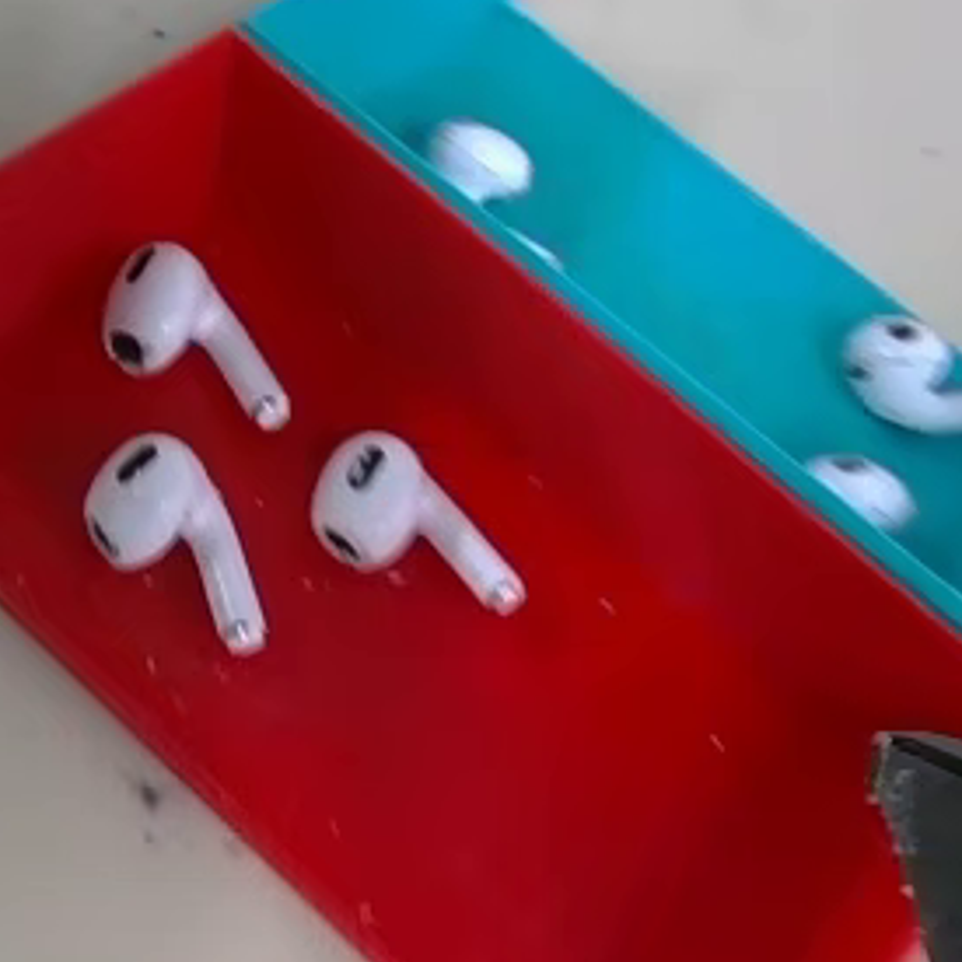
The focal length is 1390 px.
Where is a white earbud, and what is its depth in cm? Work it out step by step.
Location: (155, 498)
Edges: (106, 463), (265, 621)
Size in pixels = sqrt((265 - 106)**2 + (621 - 463)**2) = 224 px
Real size ~ 3.2 cm
Distance from the camera = focal length * real size / size in pixels = 1390 * 3.2 / 224 = 19.9 cm
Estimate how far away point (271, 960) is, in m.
0.201
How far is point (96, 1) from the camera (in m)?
0.260
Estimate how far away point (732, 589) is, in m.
0.219
